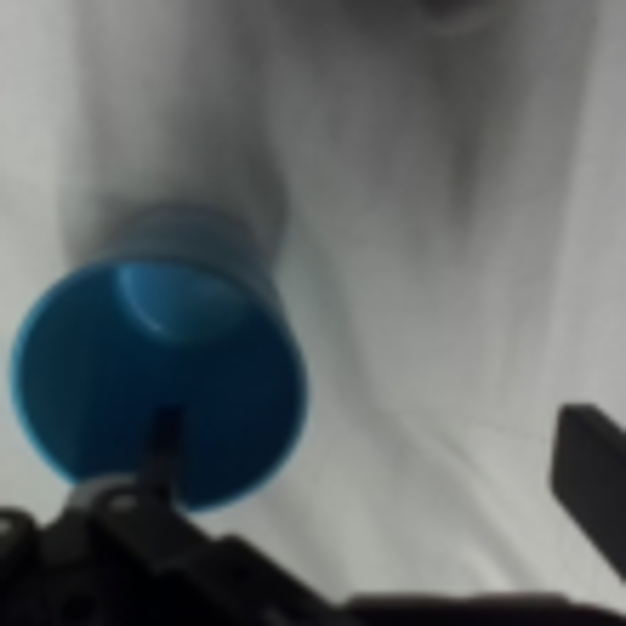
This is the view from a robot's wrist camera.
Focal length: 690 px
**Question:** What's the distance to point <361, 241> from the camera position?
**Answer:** 9.7 inches.

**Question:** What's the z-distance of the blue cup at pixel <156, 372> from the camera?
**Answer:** 9.5 inches.

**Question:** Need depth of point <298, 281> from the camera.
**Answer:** 9.9 inches.

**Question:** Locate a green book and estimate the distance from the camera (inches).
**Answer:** No green book in view, so I can't say.

